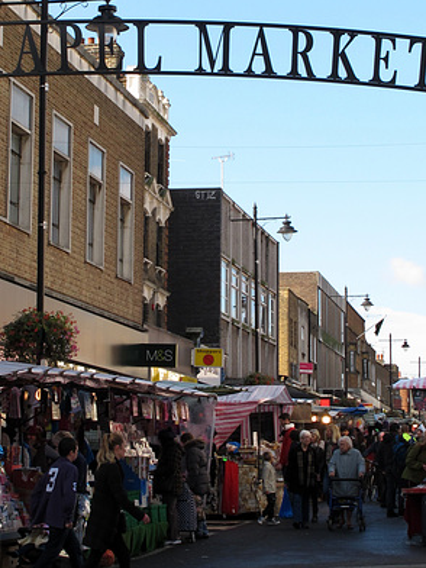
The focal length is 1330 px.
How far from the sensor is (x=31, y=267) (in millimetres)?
27722

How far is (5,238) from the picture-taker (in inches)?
1034

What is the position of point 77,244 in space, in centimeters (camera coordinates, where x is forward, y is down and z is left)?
(3149, -94, 320)

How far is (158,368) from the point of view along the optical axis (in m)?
38.9

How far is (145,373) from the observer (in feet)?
123

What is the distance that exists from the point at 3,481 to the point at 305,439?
10.5 m

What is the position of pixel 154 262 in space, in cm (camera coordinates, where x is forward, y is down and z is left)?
(4376, -69, 192)

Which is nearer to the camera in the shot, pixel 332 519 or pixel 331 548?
pixel 331 548

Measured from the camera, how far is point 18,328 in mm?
23322

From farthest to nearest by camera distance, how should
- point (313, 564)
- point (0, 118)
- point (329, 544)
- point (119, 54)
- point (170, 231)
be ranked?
1. point (170, 231)
2. point (119, 54)
3. point (0, 118)
4. point (329, 544)
5. point (313, 564)

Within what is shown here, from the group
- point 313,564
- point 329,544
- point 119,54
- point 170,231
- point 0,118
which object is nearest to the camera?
point 313,564

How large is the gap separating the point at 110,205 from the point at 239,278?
949 inches

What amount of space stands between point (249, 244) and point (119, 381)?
145 feet

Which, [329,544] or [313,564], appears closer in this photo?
[313,564]

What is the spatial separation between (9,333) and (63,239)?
7.20 meters

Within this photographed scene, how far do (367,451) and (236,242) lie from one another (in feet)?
73.9

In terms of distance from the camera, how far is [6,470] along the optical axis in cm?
1590

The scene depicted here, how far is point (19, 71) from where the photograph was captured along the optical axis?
53.6 ft

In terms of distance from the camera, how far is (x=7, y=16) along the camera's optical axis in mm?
26238

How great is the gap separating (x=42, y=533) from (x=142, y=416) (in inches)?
247

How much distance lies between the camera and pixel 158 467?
20.7m

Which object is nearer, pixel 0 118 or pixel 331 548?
pixel 331 548

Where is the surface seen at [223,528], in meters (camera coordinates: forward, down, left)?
(25.04, 4.53, -0.20)
